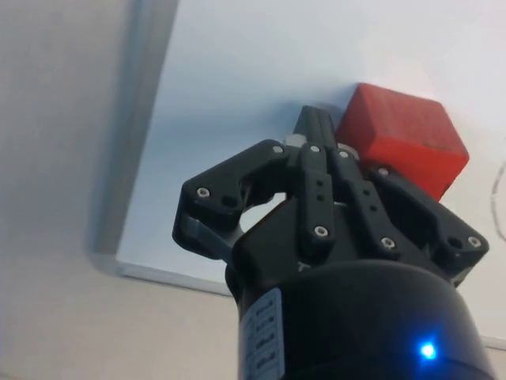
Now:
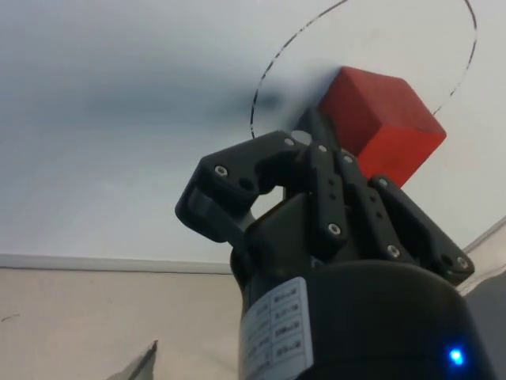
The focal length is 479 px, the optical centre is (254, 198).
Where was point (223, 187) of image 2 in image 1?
moved
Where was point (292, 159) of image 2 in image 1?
moved
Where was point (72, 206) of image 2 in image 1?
hidden
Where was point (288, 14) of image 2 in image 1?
out of view
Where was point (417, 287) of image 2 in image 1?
on the gripper
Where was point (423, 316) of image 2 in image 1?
on the gripper
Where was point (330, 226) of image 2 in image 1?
moved
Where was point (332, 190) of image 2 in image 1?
moved
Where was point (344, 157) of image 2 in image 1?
moved
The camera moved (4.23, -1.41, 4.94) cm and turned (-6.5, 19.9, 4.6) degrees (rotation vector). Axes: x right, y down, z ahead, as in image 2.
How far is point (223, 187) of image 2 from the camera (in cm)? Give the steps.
Same point in image 1: it moved, so can't triangulate
Depth by eye ~ 15.0 cm
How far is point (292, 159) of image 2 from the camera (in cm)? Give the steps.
Same point in image 1: it moved, so can't triangulate
Depth by eye ~ 18.6 cm
